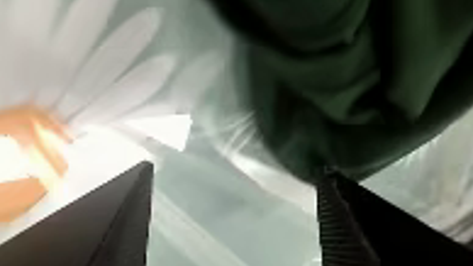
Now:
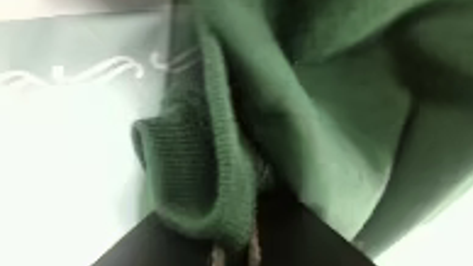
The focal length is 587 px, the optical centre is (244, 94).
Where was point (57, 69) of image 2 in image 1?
out of view
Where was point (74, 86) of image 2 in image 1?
out of view
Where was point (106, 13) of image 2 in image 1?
out of view
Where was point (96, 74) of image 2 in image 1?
out of view
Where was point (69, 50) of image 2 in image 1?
out of view
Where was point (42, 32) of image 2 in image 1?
out of view
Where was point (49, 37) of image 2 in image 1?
out of view
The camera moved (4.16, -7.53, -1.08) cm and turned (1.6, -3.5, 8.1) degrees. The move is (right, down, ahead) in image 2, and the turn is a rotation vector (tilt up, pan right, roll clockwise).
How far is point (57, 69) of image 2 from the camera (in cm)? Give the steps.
Same point in image 1: out of view, so can't triangulate
Estimated depth ~ 17.4 cm
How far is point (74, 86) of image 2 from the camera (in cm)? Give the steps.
Same point in image 1: out of view, so can't triangulate
Estimated depth ~ 18.0 cm
